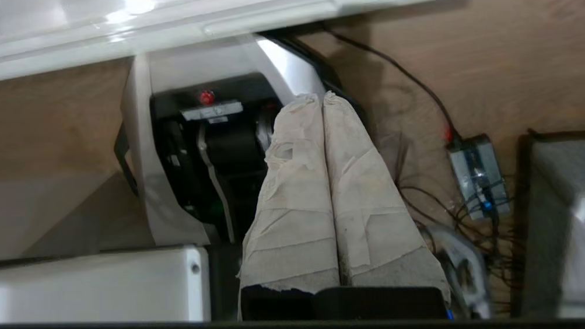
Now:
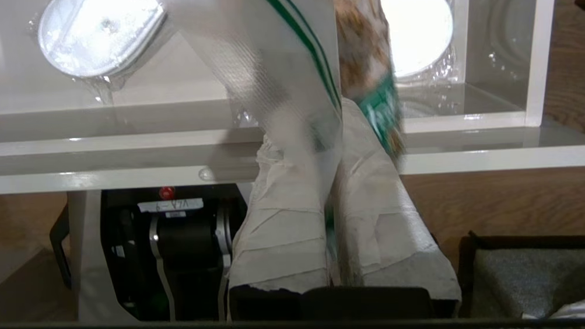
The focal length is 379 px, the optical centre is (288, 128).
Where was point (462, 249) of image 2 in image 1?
[520, 146]
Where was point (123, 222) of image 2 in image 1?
[173, 133]
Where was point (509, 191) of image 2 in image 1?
[574, 79]
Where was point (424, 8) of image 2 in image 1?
out of view
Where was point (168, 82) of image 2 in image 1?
out of view
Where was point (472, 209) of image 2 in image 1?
[531, 104]
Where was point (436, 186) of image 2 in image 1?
[488, 82]
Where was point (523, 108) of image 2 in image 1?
out of view
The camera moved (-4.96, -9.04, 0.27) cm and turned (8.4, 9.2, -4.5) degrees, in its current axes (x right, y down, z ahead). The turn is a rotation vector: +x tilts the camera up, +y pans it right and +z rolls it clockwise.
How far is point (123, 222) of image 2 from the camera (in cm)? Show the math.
Match in image 1: (173, 133)
Lens distortion: small
With the camera's turn undone = (173, 133) rotated by (-8.4, -9.2, 4.5) degrees = (98, 179)
Parallax in y = 179 − 222 = -43 px
Pixels from centre = 179 − 128 = 51 px
Depth = (focal length × move down − pixels from centre × move ahead) / parallax = (379 × (-9.04) − 51 × 0.27) / (-43) = (-3426.16 − 13.77) / (-43) = -3439.93 / (-43) = 80.0 cm
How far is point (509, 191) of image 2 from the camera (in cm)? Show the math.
Match in image 1: (574, 79)
Lens distortion: small
With the camera's turn undone = (574, 79) rotated by (-8.4, -9.2, 4.5) degrees = (488, 155)
Parallax in y = 155 − 191 = -36 px
Pixels from centre = 155 − 128 = 27 px
Depth = (focal length × move down − pixels from centre × move ahead) / parallax = (379 × (-9.04) − 27 × 0.27) / (-36) = (-3426.16 − 7.29) / (-36) = -3433.45 / (-36) = 95.4 cm
